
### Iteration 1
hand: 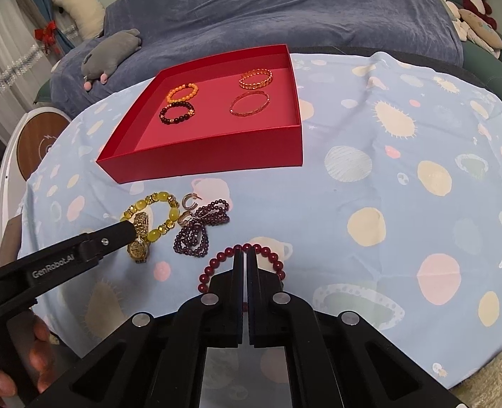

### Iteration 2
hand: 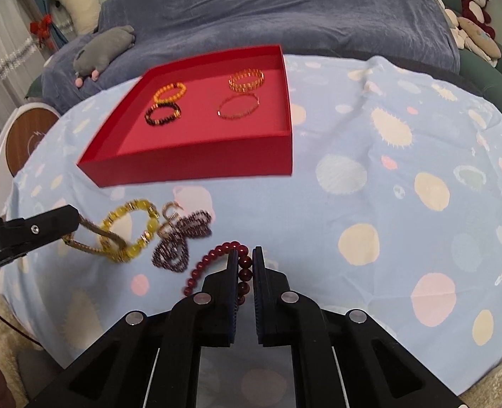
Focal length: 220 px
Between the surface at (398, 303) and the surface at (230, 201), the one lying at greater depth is the surface at (230, 201).
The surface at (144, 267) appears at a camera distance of 17 cm.
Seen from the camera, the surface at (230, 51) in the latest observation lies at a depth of 29 cm.
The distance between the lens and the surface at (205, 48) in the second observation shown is 70 cm.
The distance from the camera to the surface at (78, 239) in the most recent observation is 19 cm.
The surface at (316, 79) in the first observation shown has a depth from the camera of 30 cm.
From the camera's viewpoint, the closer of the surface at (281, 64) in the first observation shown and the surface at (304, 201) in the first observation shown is the surface at (304, 201) in the first observation shown.
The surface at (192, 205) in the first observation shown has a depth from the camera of 21 cm.
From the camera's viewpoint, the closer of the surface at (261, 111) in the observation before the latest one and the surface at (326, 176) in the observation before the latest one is the surface at (326, 176) in the observation before the latest one.
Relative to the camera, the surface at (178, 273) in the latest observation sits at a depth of 16 cm.
